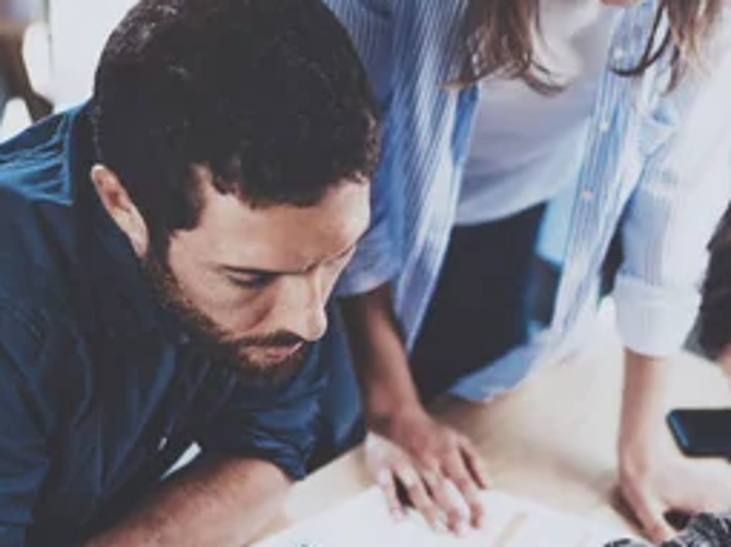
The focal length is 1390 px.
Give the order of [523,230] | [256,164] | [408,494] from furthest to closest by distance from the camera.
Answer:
[523,230]
[408,494]
[256,164]

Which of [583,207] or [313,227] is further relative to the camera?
[583,207]

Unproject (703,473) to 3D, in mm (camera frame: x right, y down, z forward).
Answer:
(353, 209, 1430)

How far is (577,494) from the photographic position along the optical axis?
4.56ft

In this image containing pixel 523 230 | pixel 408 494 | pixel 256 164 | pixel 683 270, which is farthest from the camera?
pixel 523 230

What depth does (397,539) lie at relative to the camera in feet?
4.13

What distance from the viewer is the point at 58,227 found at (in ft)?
3.63

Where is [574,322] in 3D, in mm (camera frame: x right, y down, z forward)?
(244, 57, 1617)

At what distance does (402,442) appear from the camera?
1399 mm

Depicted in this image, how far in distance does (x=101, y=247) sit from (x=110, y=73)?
0.14 metres

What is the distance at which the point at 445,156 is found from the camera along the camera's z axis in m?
1.52

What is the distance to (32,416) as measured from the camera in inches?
41.9

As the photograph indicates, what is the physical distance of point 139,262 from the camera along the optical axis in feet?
3.69

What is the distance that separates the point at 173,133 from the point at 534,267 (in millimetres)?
969

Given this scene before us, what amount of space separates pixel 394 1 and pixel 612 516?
1.86ft

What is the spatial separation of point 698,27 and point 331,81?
0.52 meters

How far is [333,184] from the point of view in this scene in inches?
41.2

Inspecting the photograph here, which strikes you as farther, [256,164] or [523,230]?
[523,230]

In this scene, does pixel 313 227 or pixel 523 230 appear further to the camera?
pixel 523 230

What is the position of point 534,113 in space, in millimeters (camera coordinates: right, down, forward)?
(194, -182, 1604)

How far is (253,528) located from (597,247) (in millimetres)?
571

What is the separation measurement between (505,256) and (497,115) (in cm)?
29

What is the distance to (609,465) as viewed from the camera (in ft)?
4.75
